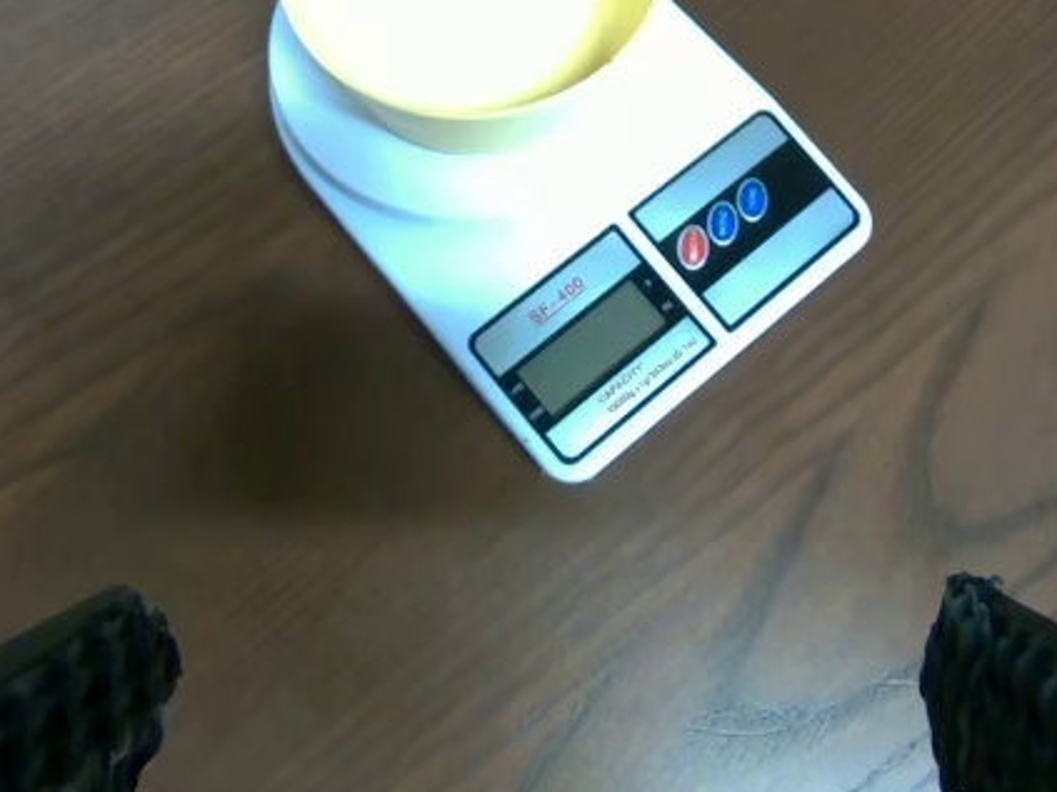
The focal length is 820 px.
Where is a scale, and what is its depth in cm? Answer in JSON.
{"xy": [593, 253], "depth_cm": 28.4}
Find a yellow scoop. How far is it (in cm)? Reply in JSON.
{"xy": [466, 3], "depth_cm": 28.4}
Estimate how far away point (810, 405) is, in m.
0.291
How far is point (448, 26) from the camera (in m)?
0.282
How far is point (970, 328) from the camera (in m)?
0.298
